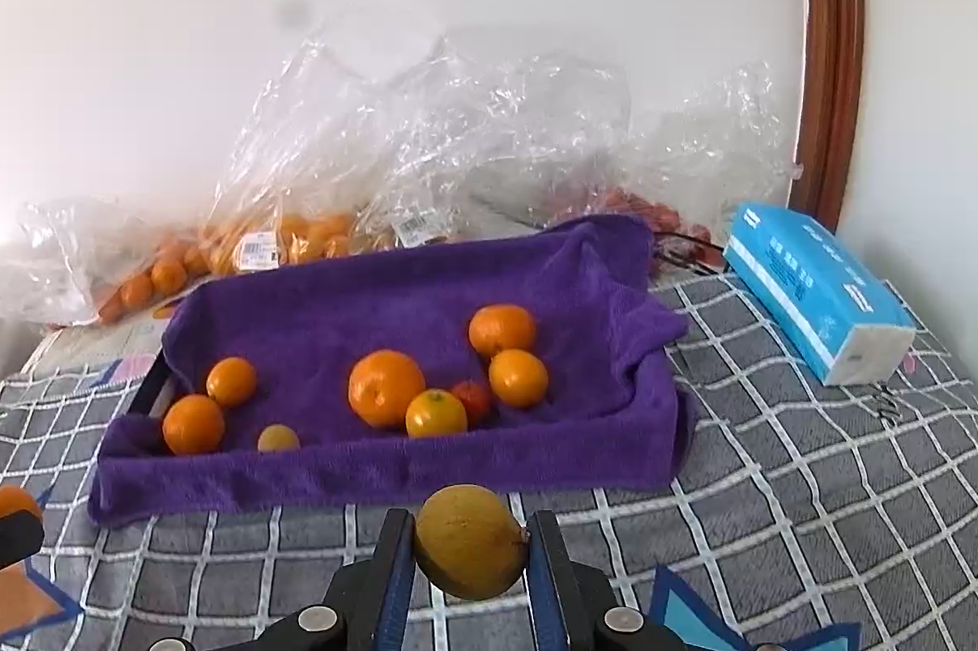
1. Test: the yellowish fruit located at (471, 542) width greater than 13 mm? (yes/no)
yes
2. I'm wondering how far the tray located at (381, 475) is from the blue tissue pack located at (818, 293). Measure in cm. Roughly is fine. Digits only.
29
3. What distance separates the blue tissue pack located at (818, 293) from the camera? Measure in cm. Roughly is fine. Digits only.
26
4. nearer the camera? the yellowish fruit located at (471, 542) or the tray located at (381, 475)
yellowish fruit
